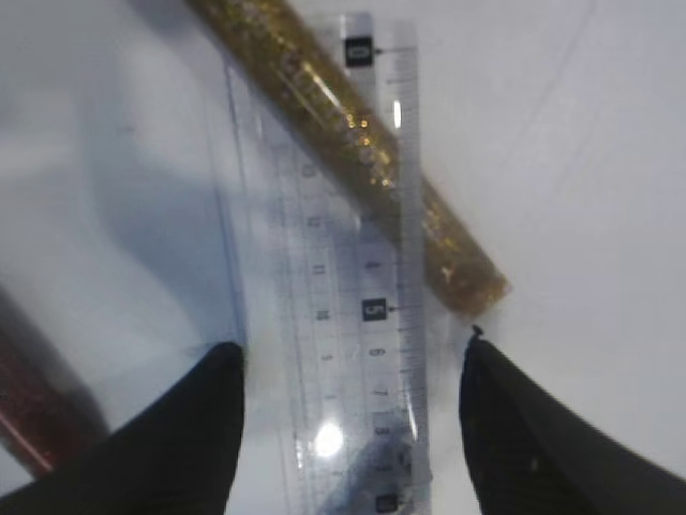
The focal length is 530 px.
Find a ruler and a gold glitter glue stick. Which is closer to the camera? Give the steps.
Ruler: pixel (348, 319), depth ≈ 11.7 cm
Gold glitter glue stick: pixel (277, 50), depth ≈ 8.9 cm
Depths: 8.9 < 11.7
Closer: gold glitter glue stick
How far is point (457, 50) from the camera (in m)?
0.102
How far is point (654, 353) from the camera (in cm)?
12.7
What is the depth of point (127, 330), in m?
0.119
